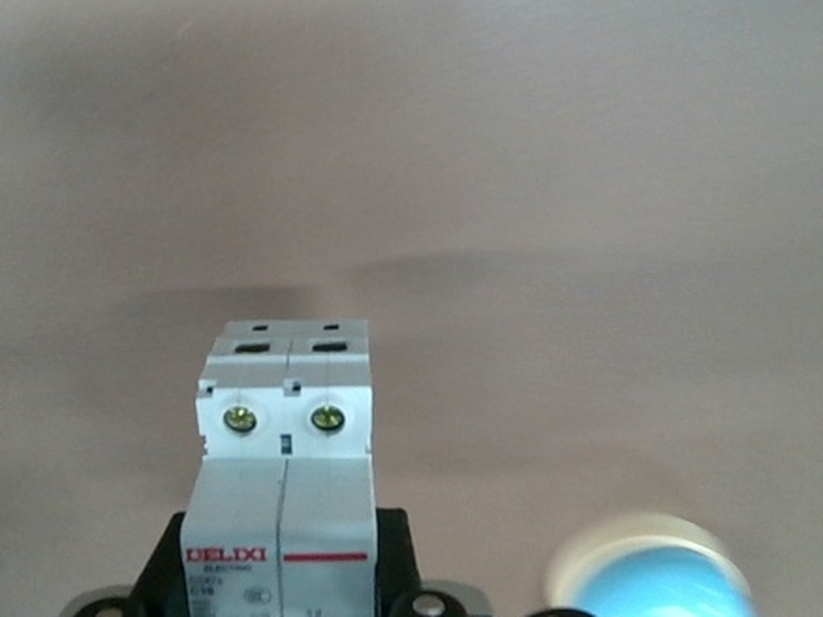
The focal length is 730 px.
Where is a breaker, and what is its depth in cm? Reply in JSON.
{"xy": [279, 535], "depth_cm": 13.3}
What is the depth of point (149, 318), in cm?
23.4
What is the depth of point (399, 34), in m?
0.199
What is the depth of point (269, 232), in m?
0.221
